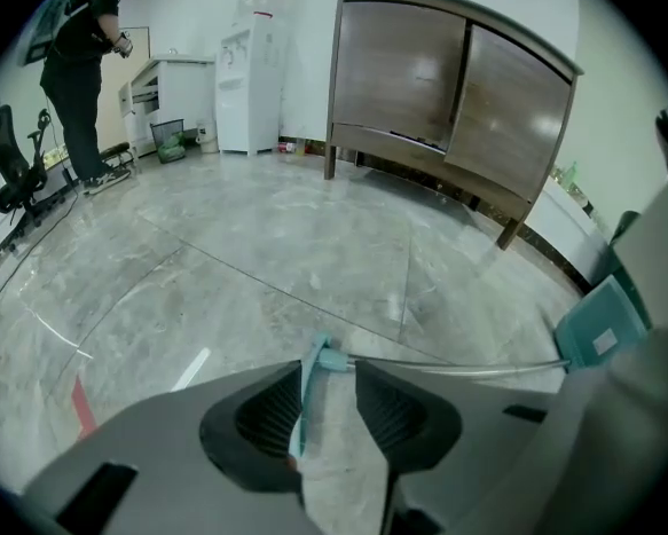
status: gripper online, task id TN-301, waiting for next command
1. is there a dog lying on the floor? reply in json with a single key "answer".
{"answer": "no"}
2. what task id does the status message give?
the task id is TN-301.
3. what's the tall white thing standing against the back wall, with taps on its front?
it's a water dispenser.
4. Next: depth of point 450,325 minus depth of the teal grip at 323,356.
75 mm
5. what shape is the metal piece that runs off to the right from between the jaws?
a long, thin rod
